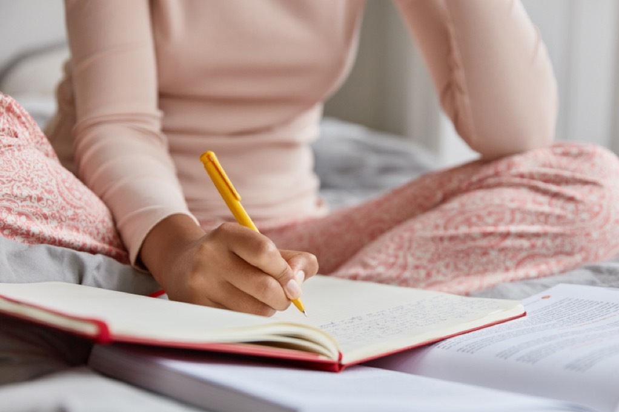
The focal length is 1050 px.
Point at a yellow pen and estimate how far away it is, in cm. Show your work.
Pixel: (232, 199)
Opposite edges: (203, 152), (305, 315)
Apparent span = √((305 − 203)² + (315 − 152)²) = 192 px
Physical span ≈ 13.4 cm
Distance = focal length × physical span ÷ apparent span = 1050 × 13.4 ÷ 192 = 73.3 cm
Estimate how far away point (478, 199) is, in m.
0.944
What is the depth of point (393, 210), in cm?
102.4
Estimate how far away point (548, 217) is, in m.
0.921
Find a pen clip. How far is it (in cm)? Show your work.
Pixel: (219, 170)
Opposite edges: (204, 152), (239, 199)
Apparent span = √((239 − 204)² + (199 − 152)²) = 59 px
Physical span ≈ 4.1 cm
Distance = focal length × physical span ÷ apparent span = 1050 × 4.1 ÷ 59 = 73.0 cm
